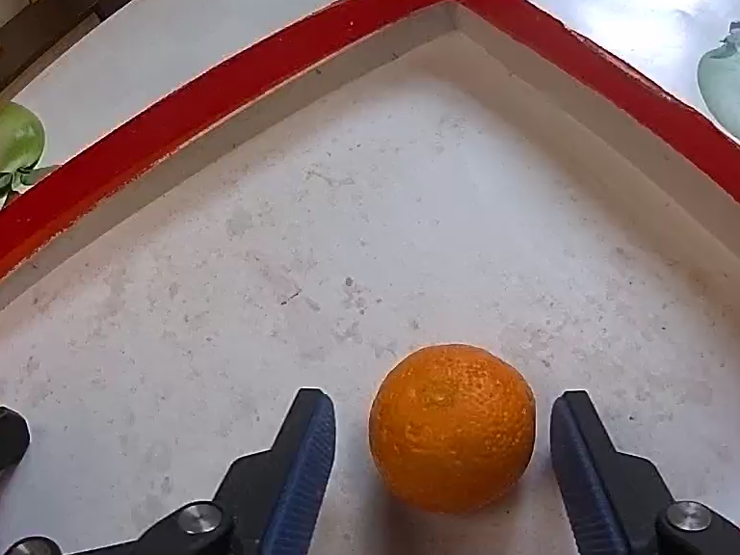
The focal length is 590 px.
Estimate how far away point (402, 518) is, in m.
0.124
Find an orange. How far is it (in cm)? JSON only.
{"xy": [452, 416], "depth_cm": 10.7}
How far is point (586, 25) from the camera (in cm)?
21.8
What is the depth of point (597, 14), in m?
0.221
